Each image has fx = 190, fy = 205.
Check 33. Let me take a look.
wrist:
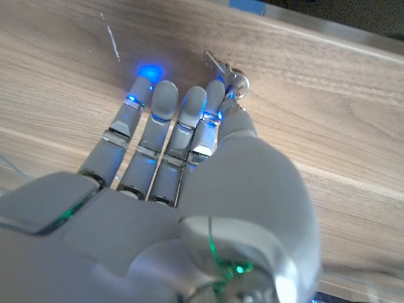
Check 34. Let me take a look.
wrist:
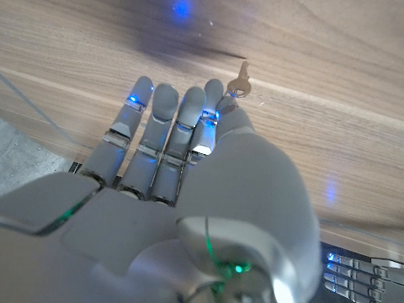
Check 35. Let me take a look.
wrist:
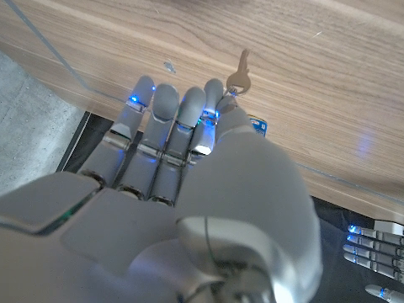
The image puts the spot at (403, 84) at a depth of 20.2 cm.
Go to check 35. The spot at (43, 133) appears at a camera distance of 67.1 cm.
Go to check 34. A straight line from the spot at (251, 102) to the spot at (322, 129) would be 8.8 cm long.
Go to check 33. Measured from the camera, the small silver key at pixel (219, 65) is 13.9 cm away.
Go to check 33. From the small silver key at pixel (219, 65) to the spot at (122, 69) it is 8.4 cm.
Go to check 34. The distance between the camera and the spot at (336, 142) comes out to 23.3 cm.
